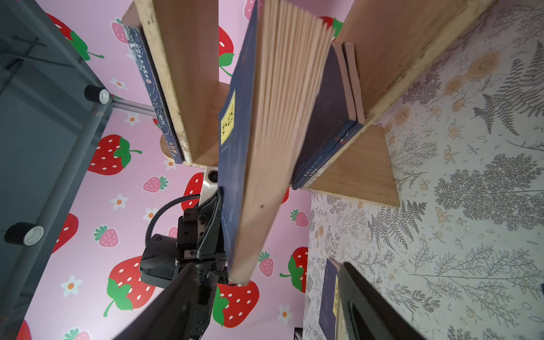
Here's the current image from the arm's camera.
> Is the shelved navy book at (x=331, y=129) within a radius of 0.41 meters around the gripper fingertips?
yes
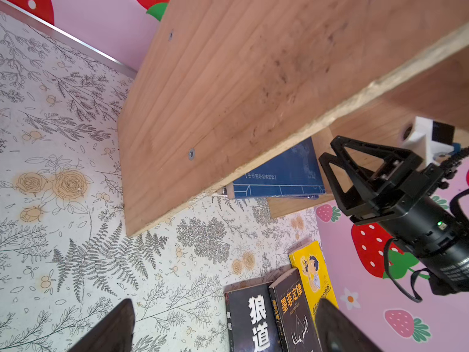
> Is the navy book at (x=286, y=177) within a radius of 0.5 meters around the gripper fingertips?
yes
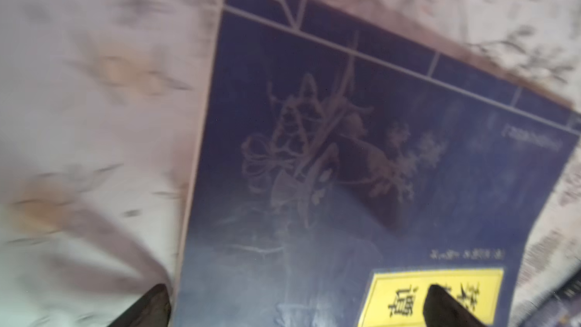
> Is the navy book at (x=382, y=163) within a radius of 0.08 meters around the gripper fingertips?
yes
